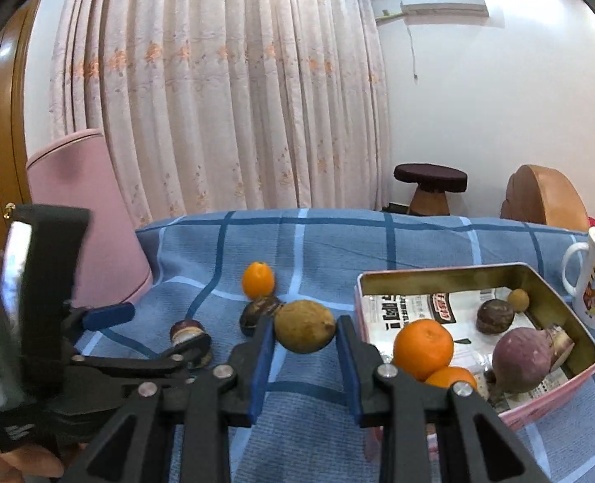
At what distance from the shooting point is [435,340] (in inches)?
5.75

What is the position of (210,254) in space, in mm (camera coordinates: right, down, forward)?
(-114, 16, 320)

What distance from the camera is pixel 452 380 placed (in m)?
0.118

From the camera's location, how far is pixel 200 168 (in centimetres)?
105.7

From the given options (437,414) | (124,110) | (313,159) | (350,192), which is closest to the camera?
(437,414)

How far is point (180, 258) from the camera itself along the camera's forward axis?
32.2 cm

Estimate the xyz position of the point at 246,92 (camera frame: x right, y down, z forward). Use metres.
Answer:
(-0.258, -0.747, 1.097)

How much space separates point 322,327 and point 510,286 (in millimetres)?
251

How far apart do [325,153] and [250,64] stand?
0.780m

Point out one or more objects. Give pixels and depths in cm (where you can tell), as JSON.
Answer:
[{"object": "brownish-yellow fruit", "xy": [304, 327], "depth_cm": 10.8}, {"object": "purple fruit", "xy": [522, 364]}, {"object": "blue checked cloth", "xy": [311, 242], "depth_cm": 29.1}, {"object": "pink tin", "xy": [576, 329]}]

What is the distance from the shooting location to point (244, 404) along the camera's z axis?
0.204ft

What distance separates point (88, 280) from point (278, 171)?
1200mm

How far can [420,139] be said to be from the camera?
6.952ft

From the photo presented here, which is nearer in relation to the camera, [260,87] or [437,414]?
[437,414]

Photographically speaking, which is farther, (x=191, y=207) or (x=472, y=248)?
(x=191, y=207)

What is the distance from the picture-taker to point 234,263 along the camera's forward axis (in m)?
0.308

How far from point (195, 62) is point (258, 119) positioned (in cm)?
47.2

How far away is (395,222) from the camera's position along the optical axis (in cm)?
28.6
